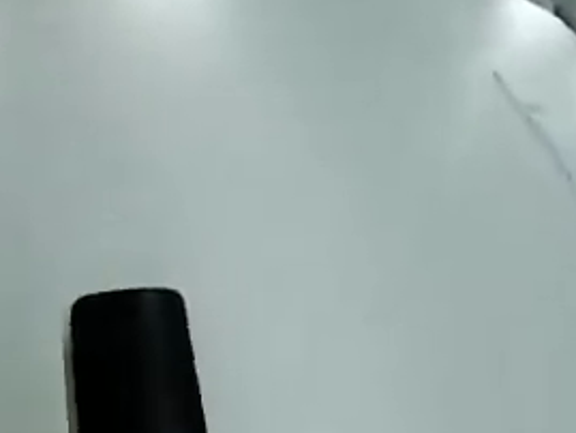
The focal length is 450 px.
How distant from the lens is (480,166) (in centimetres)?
26.6

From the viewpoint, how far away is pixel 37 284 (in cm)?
14.6

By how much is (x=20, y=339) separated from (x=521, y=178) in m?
0.296

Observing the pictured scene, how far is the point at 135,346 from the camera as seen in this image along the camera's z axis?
0.399 ft

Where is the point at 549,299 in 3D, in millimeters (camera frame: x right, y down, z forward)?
(143, 30, 214)

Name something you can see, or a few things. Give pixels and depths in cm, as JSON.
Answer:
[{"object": "white table", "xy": [448, 284], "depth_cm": 19.6}]

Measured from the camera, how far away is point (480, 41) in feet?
1.429

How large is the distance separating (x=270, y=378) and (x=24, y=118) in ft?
0.576

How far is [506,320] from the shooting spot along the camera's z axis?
19.4cm

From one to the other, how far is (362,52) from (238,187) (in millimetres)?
183

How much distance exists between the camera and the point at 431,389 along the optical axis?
0.525 feet

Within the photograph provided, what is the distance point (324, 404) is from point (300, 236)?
70 mm

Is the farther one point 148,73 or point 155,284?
point 148,73

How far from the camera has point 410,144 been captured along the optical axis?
0.255 m

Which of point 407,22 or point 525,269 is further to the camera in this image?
point 407,22

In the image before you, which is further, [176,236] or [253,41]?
[253,41]

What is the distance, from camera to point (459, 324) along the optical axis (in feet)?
0.602

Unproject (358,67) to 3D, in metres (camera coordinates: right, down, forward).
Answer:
(0.052, -0.104, 0.300)
